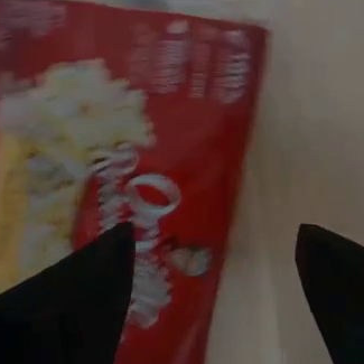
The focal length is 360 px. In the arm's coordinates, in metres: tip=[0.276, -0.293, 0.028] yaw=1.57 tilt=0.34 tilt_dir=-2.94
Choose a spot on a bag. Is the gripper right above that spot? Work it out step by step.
Bag: pixel (106, 150)
Where the gripper would land: (220, 229)
Offset right in the picture ≈ -0.038 m
Offset up in the picture ≈ 0.028 m
Picture right, in the arm's axes = (cos(yaw), sin(yaw)) = (cos(1.57), sin(1.57)) = (0.001, 1.000)
Picture up, in the arm's axes = (-sin(yaw), cos(yaw)) = (-1.000, 0.001)
Move = offset right * picture right + offset up * picture up = -0.038 * (0.001, 1.000) + 0.028 * (-1.000, 0.001) = (-0.028, -0.038) m
Target = tip + move = (0.276, -0.293) + (-0.028, -0.038) = (0.248, -0.331) m
Length of the move = sqrt((-0.028)^2 + (-0.038)^2) = 0.047 m
Lined up (within 0.02 m)? 0.047 >= 0.02, so no
